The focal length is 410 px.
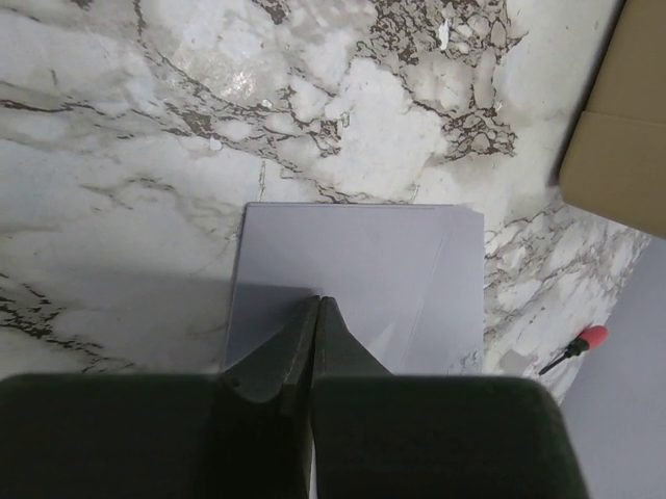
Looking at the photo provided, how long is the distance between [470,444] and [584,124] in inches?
10.12

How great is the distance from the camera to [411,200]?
0.168 metres

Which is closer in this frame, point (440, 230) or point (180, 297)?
point (180, 297)

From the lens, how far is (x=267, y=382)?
7.4 cm

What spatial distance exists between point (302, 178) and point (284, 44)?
0.124 feet

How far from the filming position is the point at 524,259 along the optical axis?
0.285 m

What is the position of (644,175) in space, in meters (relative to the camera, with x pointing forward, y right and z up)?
(0.212, 0.162, 0.042)

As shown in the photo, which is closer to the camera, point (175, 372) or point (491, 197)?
point (175, 372)

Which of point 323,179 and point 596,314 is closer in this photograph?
point 323,179

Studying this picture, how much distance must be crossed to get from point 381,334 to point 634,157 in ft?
0.545

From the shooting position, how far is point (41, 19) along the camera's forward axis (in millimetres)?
72

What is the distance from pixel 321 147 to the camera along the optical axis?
0.126 m

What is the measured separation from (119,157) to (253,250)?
0.046 metres

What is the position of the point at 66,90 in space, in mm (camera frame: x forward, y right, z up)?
(79, -53, 32)

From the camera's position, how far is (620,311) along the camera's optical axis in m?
0.658

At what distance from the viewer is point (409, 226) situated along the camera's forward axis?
0.172 m

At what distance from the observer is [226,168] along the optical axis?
108 millimetres
